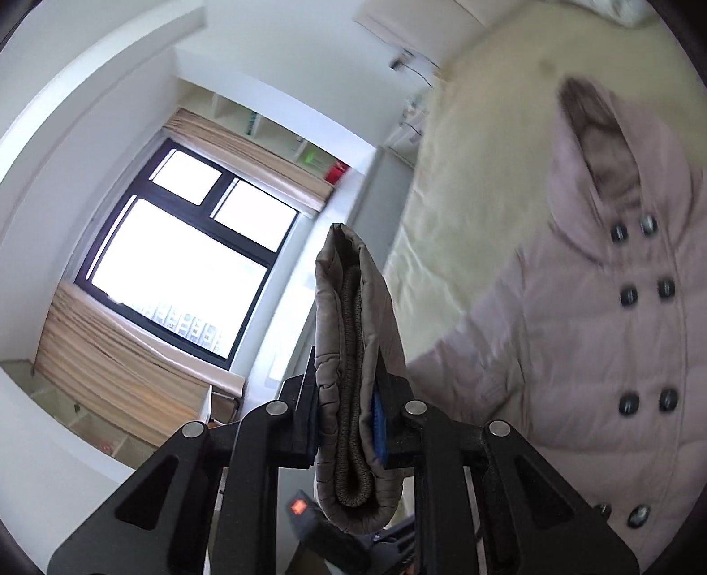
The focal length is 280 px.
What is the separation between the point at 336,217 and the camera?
1842mm

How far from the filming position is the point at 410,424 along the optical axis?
0.237 feet

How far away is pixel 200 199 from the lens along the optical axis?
2316 mm

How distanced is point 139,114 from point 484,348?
8.975ft

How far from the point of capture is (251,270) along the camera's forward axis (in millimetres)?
2489

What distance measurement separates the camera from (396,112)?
185.2cm

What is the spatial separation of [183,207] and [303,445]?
9.235ft

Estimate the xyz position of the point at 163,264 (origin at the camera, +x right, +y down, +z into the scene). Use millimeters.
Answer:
(-1719, -205, 2088)

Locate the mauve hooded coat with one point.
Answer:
(611, 309)

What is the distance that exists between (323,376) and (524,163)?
0.634 metres

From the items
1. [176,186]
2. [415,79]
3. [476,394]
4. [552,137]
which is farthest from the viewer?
[176,186]

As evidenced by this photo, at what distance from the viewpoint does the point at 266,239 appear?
2607mm

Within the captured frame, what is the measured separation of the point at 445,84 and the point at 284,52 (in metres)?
1.256

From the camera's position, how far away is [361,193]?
1.679 m

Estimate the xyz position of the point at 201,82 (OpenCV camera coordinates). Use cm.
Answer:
(-134.7, -184.4, 169.1)

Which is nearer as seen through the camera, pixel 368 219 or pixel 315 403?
pixel 315 403

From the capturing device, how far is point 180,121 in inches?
77.40

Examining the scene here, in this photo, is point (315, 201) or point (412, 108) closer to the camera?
point (412, 108)
